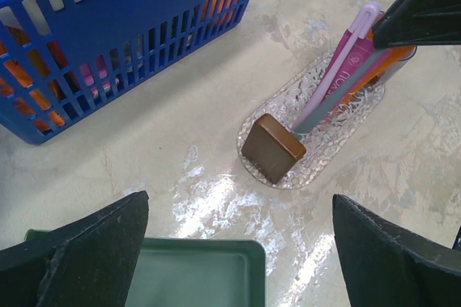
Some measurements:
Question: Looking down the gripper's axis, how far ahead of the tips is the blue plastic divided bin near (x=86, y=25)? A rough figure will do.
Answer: The blue plastic divided bin near (x=86, y=25): 0.17 m.

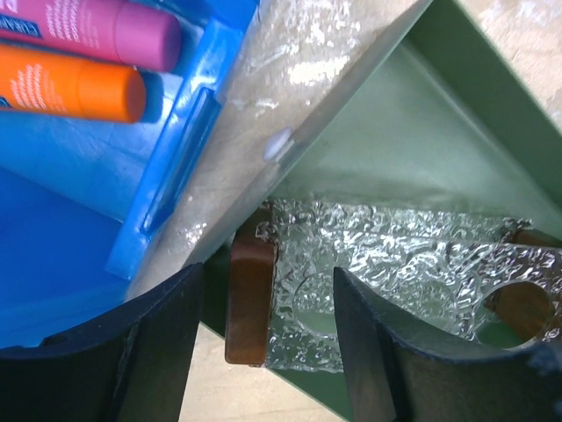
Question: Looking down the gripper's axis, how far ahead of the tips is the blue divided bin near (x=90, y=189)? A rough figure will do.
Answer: The blue divided bin near (x=90, y=189): 0.07 m.

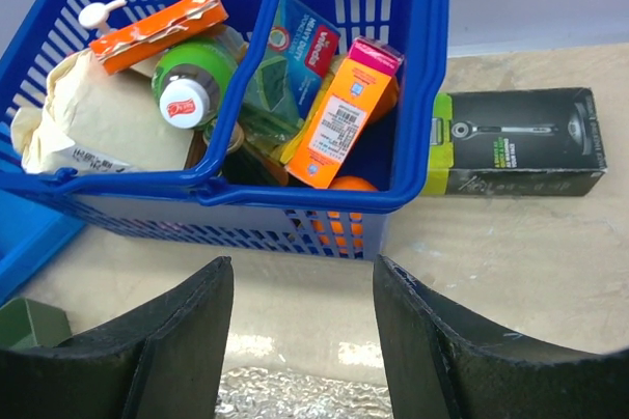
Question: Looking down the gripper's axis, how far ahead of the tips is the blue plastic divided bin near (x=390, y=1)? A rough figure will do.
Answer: The blue plastic divided bin near (x=390, y=1): 0.35 m.

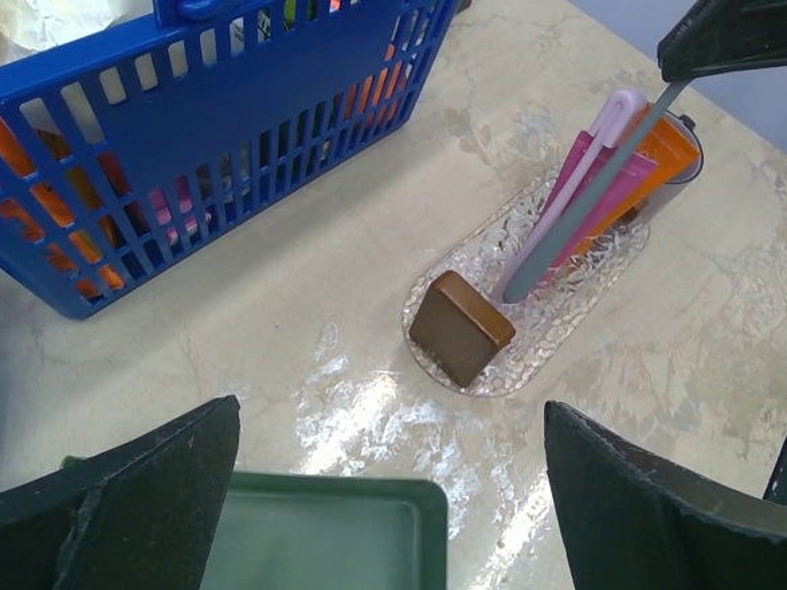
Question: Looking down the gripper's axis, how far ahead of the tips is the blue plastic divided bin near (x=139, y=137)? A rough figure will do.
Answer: The blue plastic divided bin near (x=139, y=137): 0.16 m.

